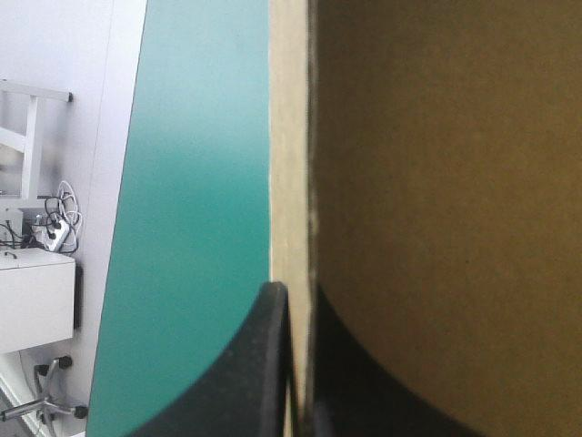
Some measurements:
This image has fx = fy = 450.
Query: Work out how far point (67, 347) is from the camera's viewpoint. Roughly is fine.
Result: 2.58 m
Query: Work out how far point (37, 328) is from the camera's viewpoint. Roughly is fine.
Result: 2.37 m
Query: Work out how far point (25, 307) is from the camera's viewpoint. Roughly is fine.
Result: 2.32 m
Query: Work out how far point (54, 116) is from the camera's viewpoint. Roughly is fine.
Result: 2.68 m
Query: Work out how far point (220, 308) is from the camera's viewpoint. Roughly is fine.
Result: 0.41 m
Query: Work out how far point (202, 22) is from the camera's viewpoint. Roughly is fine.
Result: 0.44 m
